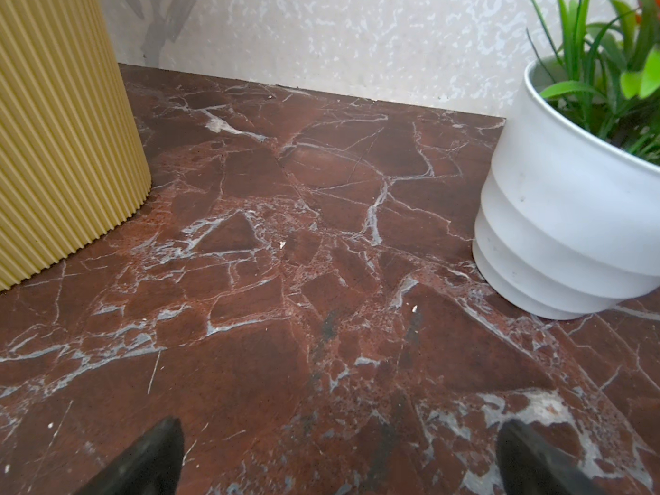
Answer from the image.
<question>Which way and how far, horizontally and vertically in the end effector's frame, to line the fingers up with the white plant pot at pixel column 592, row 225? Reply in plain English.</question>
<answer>Aligning the claw with the white plant pot at pixel column 592, row 225 in the tool frame takes 12.0 centimetres right and 3.1 centimetres up.</answer>
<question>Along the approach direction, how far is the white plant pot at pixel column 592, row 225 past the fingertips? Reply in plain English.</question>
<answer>The approach depth from the fingertips to the white plant pot at pixel column 592, row 225 is about 7.4 centimetres.</answer>
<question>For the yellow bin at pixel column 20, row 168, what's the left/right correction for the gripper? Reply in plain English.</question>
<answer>Measured sideways from the fingers, the position of the yellow bin at pixel column 20, row 168 is 16.1 centimetres left.</answer>
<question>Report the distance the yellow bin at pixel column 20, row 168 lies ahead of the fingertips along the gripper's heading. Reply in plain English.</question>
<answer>In the pointing direction, the distance still to close between the jaws and the yellow bin at pixel column 20, row 168 is 10.5 centimetres.</answer>
